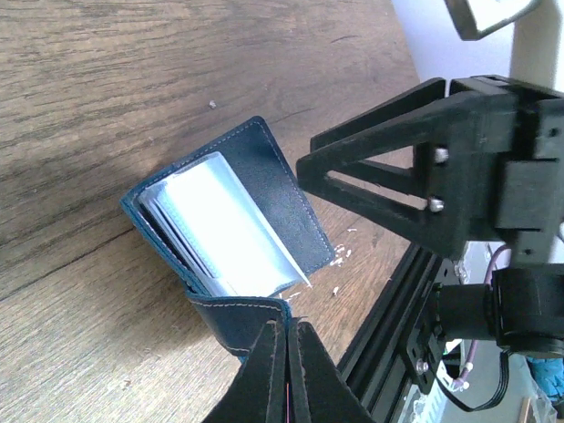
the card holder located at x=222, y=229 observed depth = 18.4 centimeters
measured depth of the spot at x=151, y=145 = 20.7 centimeters
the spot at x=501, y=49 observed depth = 53.4 centimeters
